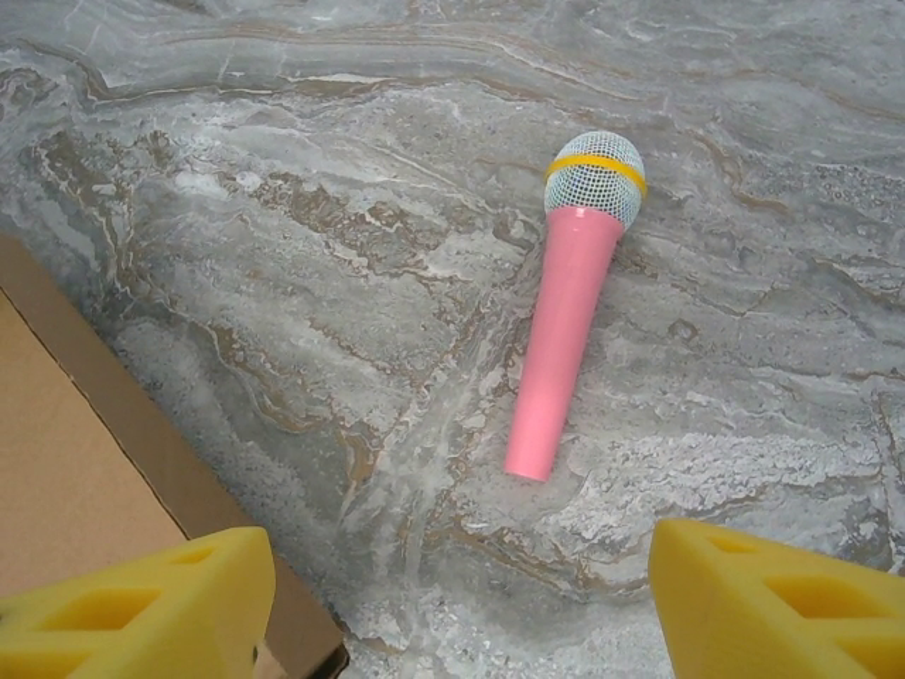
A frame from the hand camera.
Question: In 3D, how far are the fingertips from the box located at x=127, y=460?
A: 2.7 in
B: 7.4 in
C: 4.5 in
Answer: B: 7.4 in

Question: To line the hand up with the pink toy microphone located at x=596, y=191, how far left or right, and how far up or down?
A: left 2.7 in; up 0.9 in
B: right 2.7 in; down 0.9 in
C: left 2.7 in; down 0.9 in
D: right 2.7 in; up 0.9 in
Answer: D: right 2.7 in; up 0.9 in

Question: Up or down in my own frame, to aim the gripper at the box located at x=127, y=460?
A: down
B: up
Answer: A: down

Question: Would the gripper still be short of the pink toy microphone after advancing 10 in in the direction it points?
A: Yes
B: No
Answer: B: No

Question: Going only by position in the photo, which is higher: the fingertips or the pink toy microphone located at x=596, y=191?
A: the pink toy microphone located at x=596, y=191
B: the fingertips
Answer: A: the pink toy microphone located at x=596, y=191

